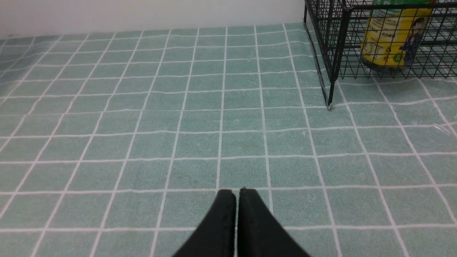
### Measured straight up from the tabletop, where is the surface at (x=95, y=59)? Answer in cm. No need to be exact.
Relative to the tabletop, the height of the surface at (x=95, y=59) is 0 cm.

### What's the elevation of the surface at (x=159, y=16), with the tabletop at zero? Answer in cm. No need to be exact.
Relative to the tabletop, the height of the surface at (x=159, y=16) is 2 cm.

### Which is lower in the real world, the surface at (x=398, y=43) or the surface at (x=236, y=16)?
The one that's lower is the surface at (x=236, y=16).

